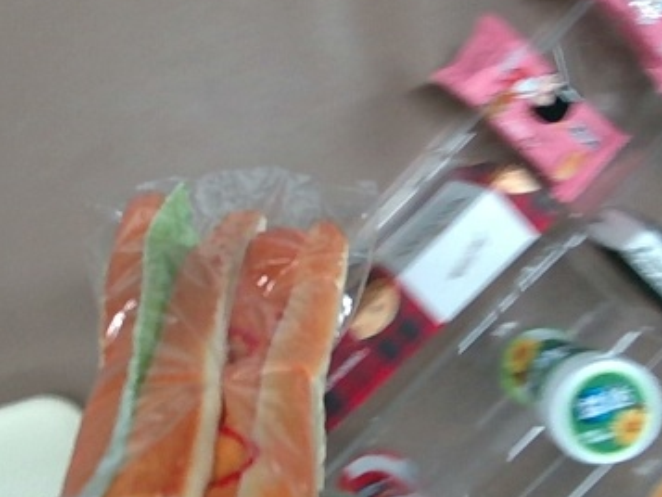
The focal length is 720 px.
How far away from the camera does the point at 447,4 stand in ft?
1.684

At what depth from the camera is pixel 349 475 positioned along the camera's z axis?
442 millimetres

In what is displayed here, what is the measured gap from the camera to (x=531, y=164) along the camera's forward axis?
503 millimetres

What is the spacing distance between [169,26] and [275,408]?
434mm

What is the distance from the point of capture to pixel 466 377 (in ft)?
1.768

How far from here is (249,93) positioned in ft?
1.657

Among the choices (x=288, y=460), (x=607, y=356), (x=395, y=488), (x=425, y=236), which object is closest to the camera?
(x=288, y=460)

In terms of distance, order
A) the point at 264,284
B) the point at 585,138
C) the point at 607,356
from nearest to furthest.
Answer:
the point at 264,284 < the point at 607,356 < the point at 585,138

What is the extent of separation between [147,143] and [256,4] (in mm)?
127

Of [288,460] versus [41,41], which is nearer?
[288,460]

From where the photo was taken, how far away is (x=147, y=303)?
0.411ft

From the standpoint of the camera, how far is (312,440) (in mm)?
116

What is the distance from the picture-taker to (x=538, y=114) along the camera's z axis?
1.516 feet

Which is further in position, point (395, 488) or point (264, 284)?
point (395, 488)

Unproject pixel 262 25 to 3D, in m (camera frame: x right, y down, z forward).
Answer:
(-0.049, -0.160, 0.501)

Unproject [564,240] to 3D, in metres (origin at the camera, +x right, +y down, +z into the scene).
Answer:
(0.167, -0.007, 0.531)

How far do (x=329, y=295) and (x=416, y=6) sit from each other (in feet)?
1.374

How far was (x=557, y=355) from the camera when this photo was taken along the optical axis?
40.3cm

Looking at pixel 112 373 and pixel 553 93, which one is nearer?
pixel 112 373

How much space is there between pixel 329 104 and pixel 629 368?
26.0 cm

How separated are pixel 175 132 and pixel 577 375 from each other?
12.02 inches

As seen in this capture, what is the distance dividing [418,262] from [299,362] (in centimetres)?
30.0

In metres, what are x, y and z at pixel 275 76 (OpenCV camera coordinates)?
(-0.040, -0.123, 0.506)
